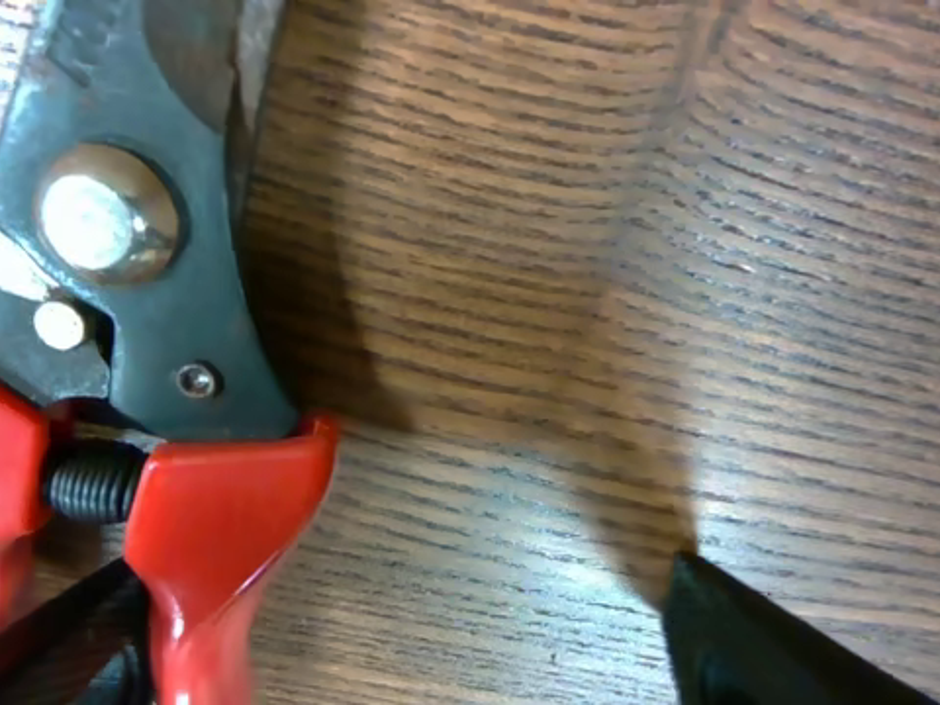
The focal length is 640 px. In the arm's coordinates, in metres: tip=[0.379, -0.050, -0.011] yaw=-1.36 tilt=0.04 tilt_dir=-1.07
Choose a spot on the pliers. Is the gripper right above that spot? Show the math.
Pliers: at (81, 331)
Where the gripper would land: (415, 575)
Gap right in the image ≈ -0.034 m
Gap up in the image ≈ 0.046 m
Image right, in the arm's axes = (cos(yaw), sin(yaw)) = (cos(-1.36), sin(-1.36)) = (0.209, -0.978)
Image up, in the arm's axes = (-sin(yaw), cos(yaw)) = (0.978, 0.209)
Move = gap right × image right + gap up × image up = -0.034 × (0.209, -0.978) + 0.046 × (0.978, 0.209) = (0.038, 0.043) m
Target = tip + move = (0.379, -0.050) + (0.038, 0.043) = (0.417, -0.007) m
Distance to move = √(0.038² + 0.043²) = 0.057 m
Lined up (within 0.02 m)? 0.057 ≥ 0.02, so no
